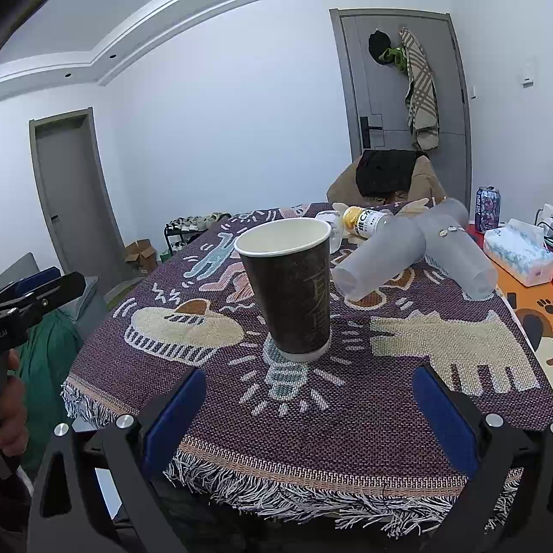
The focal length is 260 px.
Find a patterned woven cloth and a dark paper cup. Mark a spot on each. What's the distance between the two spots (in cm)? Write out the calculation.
Patterned woven cloth: pixel (333, 434), depth ≈ 19.6 cm
Dark paper cup: pixel (286, 254), depth ≈ 19.5 cm
Difference in the image plane ≈ 15.4 cm
Depth difference = 19.6 - 19.5 = 0.1 cm
Distance = √(difference in the image plane² + depth difference²) = √(15.4² + 0.1²) = 15.4 cm
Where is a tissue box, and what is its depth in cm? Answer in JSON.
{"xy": [531, 263], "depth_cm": 30.7}
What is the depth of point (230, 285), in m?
0.440
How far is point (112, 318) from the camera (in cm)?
37.1
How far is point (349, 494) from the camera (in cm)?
14.7
